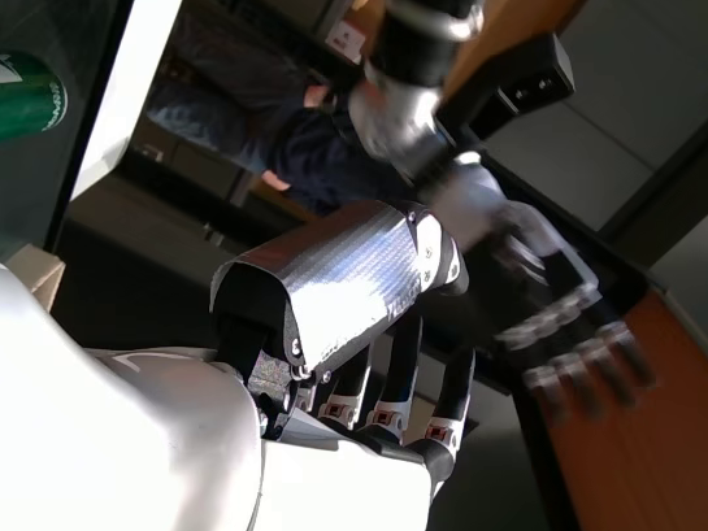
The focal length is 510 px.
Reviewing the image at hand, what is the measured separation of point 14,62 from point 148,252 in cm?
195.2

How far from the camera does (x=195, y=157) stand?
6.321ft

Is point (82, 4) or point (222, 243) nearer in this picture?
point (82, 4)

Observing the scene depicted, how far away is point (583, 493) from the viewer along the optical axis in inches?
26.75

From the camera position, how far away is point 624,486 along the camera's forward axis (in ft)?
2.04

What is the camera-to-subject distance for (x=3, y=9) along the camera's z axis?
33.9cm

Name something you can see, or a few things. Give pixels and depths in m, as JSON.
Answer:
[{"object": "green can", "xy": [5, 101], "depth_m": 0.290}]

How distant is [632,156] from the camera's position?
2243 millimetres

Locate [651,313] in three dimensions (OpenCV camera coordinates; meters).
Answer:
(0.435, 0.070, 0.728)

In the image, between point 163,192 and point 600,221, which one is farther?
point 600,221

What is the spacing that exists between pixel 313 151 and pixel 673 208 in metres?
1.56

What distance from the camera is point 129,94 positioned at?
2.045 ft

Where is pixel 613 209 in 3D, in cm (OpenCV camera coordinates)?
(120.8, -26.0, 234.4)

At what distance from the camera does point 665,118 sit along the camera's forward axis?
2.16 meters

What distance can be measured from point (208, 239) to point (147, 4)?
1.60 m

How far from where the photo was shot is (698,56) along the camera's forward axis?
205.6 centimetres

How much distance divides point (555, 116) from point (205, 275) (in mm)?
1660

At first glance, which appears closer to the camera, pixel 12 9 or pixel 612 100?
pixel 12 9
